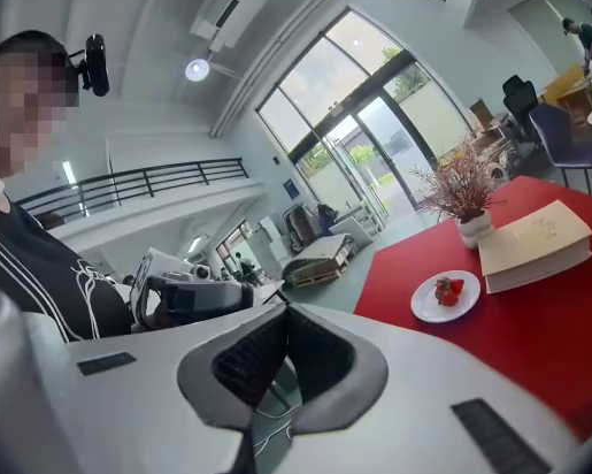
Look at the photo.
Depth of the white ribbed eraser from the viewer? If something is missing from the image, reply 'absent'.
absent

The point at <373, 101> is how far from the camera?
2.70 m.

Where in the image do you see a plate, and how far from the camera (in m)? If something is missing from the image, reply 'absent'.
<445, 296>, 0.29 m

